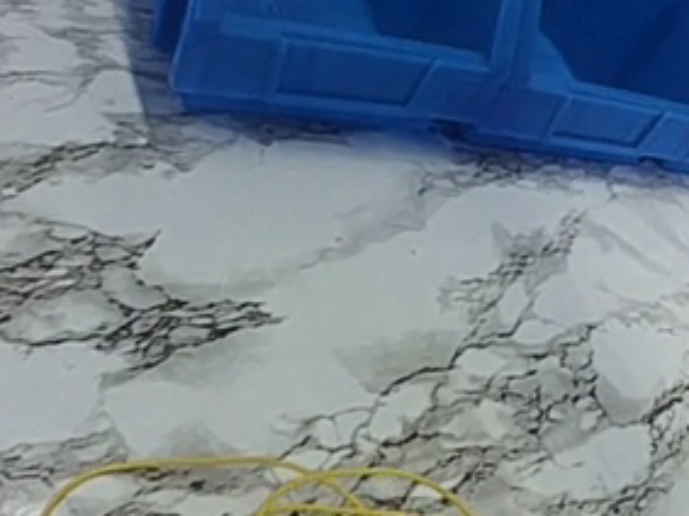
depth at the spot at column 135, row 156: 0.333 meters.
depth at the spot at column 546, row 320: 0.354 meters.
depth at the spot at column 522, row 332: 0.344 meters.
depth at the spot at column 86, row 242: 0.294 meters.
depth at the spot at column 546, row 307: 0.360 meters.
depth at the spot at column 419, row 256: 0.353 meters.
